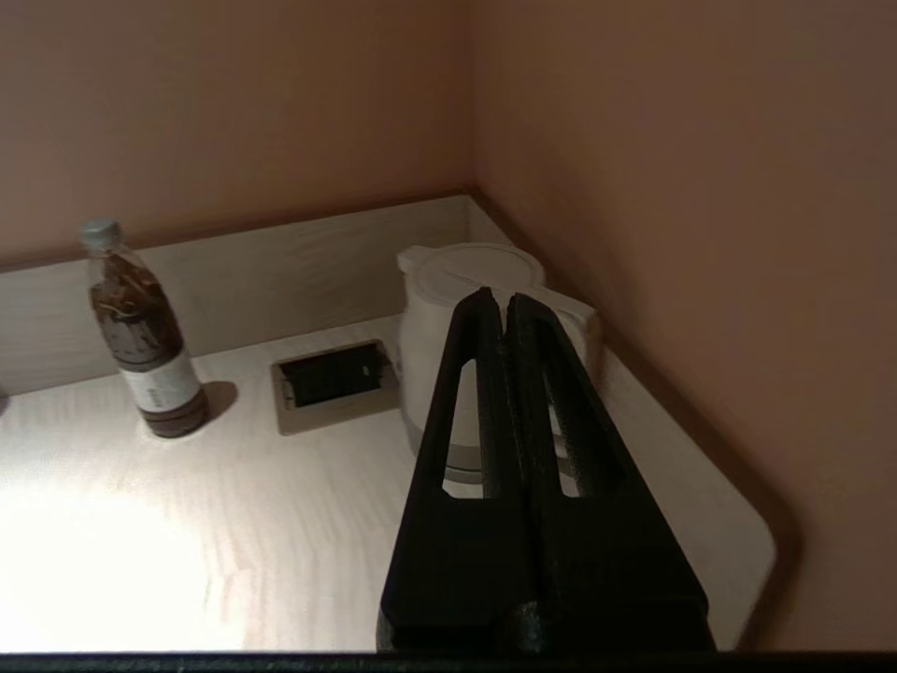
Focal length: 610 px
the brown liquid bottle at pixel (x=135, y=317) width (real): 63 mm.
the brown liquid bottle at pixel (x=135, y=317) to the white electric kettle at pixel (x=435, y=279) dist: 275 mm.
